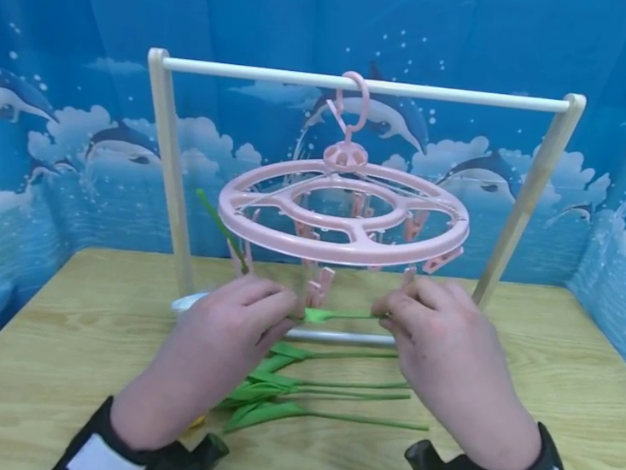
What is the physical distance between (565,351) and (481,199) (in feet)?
1.057

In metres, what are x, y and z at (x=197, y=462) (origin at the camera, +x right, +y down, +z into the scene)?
(-0.095, 0.208, 0.357)

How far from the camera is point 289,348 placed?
2.066 feet

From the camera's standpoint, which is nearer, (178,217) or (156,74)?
(156,74)

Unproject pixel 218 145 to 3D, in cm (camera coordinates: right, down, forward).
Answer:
(-15.1, -16.0, 65.1)

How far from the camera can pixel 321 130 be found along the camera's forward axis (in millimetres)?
624

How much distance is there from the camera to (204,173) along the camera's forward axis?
0.691 metres

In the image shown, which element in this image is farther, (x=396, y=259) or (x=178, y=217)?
(x=178, y=217)

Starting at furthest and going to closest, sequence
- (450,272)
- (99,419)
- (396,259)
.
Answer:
(450,272) > (396,259) > (99,419)

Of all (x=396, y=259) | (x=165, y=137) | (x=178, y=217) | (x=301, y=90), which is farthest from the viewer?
(x=301, y=90)

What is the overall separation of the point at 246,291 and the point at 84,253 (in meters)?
0.590

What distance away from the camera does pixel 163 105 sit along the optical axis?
0.420 meters

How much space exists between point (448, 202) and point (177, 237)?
0.345m

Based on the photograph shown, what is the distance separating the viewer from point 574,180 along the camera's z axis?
64.0 cm

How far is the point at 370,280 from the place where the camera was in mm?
780

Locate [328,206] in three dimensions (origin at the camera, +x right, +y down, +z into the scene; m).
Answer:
(0.027, -0.055, 0.700)

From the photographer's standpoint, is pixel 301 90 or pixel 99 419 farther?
pixel 301 90

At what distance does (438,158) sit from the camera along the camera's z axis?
2.063 feet

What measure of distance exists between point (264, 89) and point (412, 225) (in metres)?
0.306

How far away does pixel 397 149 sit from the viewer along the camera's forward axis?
63.1cm

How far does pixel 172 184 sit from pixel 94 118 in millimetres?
258

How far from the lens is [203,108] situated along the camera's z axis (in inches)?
24.27

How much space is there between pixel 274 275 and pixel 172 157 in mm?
393
